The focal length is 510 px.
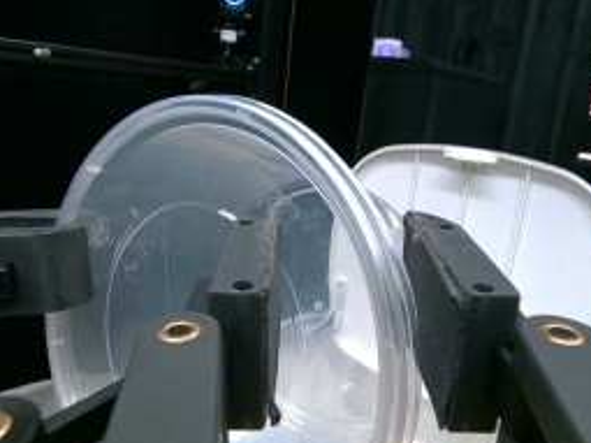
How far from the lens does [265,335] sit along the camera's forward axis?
7.6cm

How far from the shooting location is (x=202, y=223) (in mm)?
153

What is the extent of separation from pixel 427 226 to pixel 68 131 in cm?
115.5

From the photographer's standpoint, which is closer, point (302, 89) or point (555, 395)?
point (555, 395)

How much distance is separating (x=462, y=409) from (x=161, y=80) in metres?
1.277

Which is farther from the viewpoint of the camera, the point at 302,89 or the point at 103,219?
the point at 302,89

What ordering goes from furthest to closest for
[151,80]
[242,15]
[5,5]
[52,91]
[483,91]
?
[483,91] > [242,15] > [151,80] > [52,91] > [5,5]

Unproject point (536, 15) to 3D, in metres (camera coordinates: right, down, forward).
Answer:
(0.921, -0.789, 1.929)

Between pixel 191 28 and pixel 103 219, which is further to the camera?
pixel 191 28

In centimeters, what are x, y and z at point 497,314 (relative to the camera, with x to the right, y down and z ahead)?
(3.0, 1.4, 7.5)

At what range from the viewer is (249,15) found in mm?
1390

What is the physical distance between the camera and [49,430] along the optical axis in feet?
0.202

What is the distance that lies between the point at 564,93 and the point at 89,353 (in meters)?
2.096

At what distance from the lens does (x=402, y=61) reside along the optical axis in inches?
60.36

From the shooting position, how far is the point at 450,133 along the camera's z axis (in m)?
1.651

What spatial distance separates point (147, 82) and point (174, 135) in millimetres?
1179

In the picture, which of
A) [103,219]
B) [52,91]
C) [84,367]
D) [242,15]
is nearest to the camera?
[103,219]

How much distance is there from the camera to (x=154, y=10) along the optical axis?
118.9 centimetres

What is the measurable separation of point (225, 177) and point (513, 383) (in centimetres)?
9.2

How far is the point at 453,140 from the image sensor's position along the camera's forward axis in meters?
1.676

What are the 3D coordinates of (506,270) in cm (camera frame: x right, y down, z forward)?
(12.0, 2.8, 28.4)

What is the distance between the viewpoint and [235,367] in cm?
7.6

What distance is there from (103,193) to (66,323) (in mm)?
57
